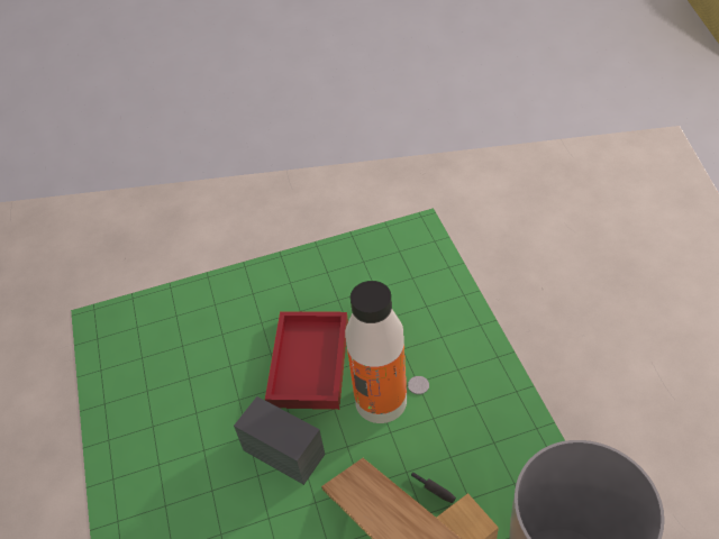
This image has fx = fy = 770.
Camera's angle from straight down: 42°
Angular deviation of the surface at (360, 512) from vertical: 60°
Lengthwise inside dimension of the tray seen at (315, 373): 0.086 m
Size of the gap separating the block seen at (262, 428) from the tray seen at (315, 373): 0.014 m
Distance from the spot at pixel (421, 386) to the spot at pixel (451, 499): 0.107 m
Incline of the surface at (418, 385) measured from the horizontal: 0°
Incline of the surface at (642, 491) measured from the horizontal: 90°
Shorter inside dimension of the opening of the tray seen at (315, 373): 0.053 m
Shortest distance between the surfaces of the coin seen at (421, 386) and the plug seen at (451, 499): 0.075 m
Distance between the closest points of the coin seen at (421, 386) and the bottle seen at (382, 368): 0.004 m
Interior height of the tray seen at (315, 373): 0.009 m
